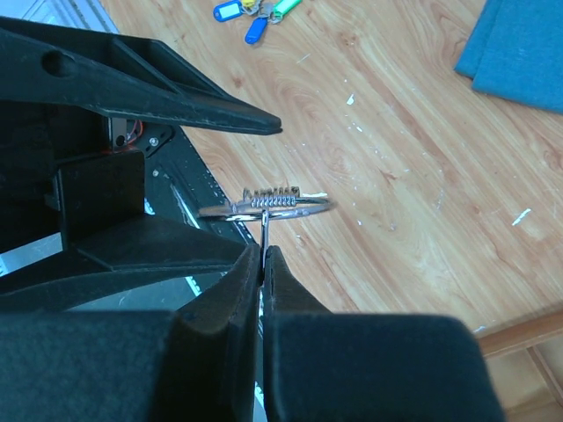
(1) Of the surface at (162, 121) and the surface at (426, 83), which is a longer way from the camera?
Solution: surface at (426, 83)
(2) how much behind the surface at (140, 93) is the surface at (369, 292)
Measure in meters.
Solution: 0.332
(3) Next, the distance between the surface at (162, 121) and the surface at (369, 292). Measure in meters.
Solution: 0.392
